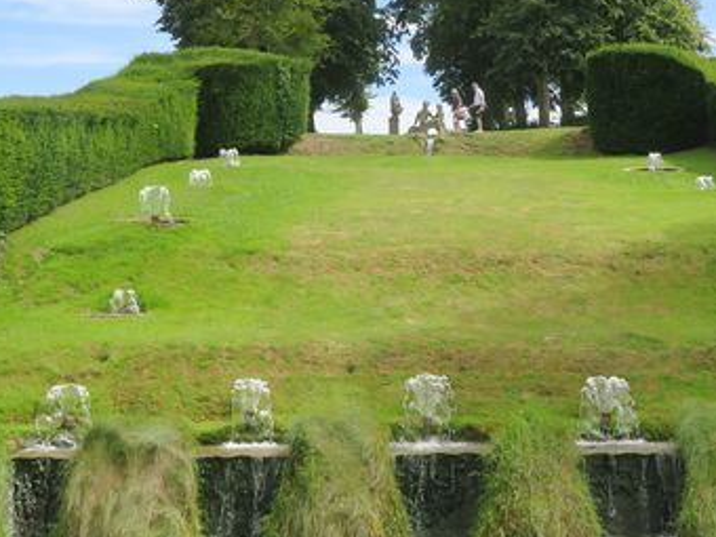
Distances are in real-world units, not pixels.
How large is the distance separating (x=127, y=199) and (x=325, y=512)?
14.6 metres

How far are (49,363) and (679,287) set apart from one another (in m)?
9.15

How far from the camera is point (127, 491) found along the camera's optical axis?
13.8 m

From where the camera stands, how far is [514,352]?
1745cm

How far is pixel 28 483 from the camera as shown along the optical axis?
14670 millimetres

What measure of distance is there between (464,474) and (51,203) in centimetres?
1352

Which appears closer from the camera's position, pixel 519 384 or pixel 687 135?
pixel 519 384

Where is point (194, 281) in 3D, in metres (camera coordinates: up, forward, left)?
(-0.19, 21.27, 2.51)

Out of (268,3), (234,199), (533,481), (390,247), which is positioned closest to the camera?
(533,481)

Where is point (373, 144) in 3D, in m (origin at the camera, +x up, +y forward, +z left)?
(3.55, 38.86, -0.45)

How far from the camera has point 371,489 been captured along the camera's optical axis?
1401 centimetres

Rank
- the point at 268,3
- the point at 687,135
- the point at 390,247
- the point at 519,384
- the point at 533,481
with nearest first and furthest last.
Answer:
the point at 533,481 → the point at 519,384 → the point at 390,247 → the point at 687,135 → the point at 268,3

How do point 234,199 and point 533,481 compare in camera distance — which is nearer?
point 533,481

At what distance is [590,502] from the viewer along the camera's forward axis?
13952 mm

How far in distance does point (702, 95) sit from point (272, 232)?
15468 mm

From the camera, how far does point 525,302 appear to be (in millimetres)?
19837

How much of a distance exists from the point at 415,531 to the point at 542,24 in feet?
110

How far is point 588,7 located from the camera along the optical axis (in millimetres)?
45524

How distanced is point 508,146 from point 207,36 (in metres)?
12.6

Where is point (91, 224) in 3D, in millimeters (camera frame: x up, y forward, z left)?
(783, 24208, 4643)

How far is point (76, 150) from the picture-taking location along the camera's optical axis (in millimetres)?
27041

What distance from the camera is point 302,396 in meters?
16.7

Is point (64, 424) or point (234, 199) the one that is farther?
point (234, 199)
